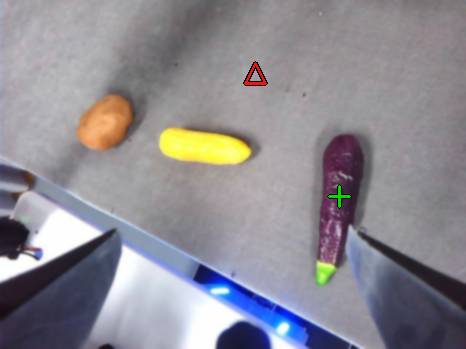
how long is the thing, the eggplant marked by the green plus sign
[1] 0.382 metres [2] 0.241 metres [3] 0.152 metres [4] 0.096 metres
3

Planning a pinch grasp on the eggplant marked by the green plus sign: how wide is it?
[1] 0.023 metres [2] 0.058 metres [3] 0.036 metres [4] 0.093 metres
3

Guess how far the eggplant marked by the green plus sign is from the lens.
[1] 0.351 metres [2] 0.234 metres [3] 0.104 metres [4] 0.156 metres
1

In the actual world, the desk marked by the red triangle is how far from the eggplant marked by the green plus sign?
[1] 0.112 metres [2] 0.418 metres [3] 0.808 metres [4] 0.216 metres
4

